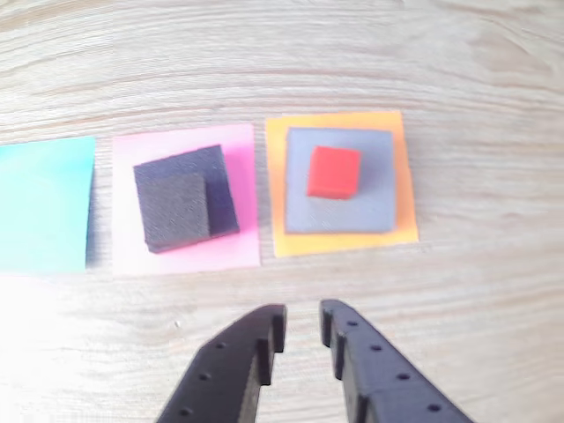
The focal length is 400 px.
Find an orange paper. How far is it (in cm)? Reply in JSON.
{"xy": [405, 233], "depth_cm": 31.1}
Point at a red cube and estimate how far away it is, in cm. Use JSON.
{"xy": [333, 172], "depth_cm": 27.6}
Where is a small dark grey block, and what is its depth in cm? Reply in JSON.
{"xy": [175, 211], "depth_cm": 26.7}
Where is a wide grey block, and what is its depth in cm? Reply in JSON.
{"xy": [382, 207], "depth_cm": 29.6}
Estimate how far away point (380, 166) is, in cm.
30.0
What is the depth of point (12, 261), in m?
0.288
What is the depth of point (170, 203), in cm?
26.8
